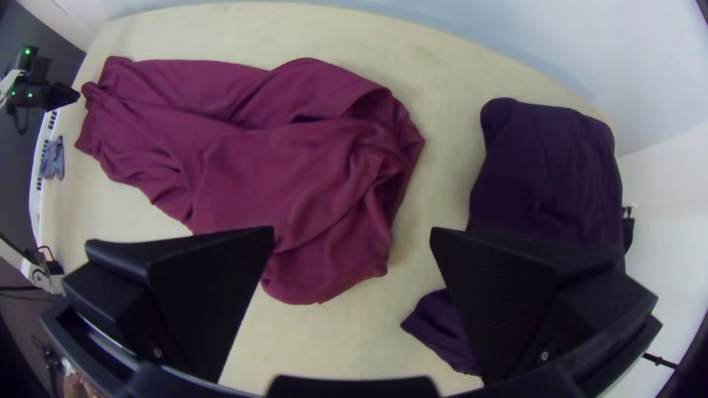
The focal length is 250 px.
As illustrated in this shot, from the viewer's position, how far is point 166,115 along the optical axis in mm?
232

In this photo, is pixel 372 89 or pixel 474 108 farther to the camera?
pixel 474 108

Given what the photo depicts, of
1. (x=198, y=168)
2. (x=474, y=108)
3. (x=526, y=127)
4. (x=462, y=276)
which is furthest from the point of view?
(x=474, y=108)

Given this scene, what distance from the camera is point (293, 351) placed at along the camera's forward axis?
7.97 inches

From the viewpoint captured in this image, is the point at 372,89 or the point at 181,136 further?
the point at 181,136

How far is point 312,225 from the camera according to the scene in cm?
18.8

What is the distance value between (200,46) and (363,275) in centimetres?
34.9

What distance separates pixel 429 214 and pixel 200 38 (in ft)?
1.219

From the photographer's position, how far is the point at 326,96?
0.200 meters

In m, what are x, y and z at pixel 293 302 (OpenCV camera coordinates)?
(-0.049, 0.108, 0.181)

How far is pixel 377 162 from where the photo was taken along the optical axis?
19.2 cm

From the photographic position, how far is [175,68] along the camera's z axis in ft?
0.863

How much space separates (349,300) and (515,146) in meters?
0.198

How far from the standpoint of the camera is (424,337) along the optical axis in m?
0.186

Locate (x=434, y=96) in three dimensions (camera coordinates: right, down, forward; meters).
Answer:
(0.079, -0.072, 0.236)

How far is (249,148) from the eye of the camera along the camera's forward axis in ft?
0.680

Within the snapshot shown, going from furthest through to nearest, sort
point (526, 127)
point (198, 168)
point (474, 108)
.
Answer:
point (474, 108), point (198, 168), point (526, 127)

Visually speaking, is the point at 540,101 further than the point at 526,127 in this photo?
Yes

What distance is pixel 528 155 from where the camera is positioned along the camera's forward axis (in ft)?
0.572

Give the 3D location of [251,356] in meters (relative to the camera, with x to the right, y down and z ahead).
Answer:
(-0.112, 0.204, 0.203)

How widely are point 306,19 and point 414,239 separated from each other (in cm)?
27.3

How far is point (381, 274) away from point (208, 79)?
28.4 cm

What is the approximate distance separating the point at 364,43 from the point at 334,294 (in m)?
0.249
